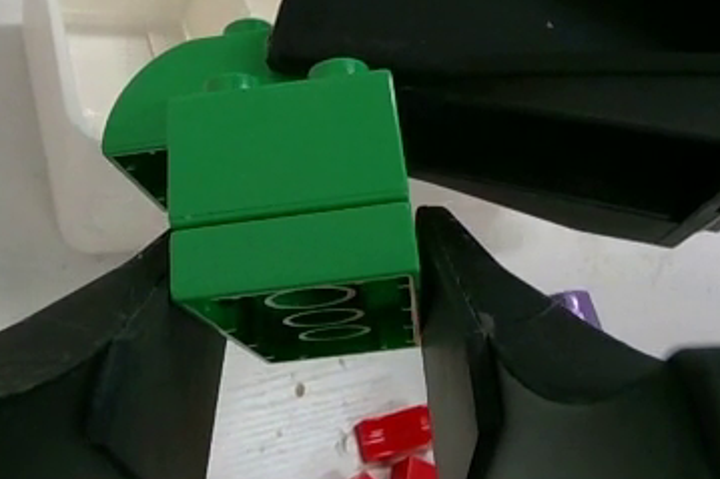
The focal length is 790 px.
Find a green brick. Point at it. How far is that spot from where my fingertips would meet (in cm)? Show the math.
Where the fingertips would meet: at (336, 221), depth ≈ 14.9 cm
Green brick: at (303, 285), depth ≈ 10.2 cm
Ahead = object depth - fingertip depth = 10.2 - 14.9 = -4.7 cm
Right of the fingertips ≈ -0.2 cm
Down from the fingertips ≈ 0.3 cm
Total distance = √(ahead² + right² + down²) = √((-4.7)² + (-0.2)² + 0.3²) = 4.7 cm
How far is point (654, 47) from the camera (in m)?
0.117
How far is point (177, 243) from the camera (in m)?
0.103
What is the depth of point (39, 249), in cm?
30.7
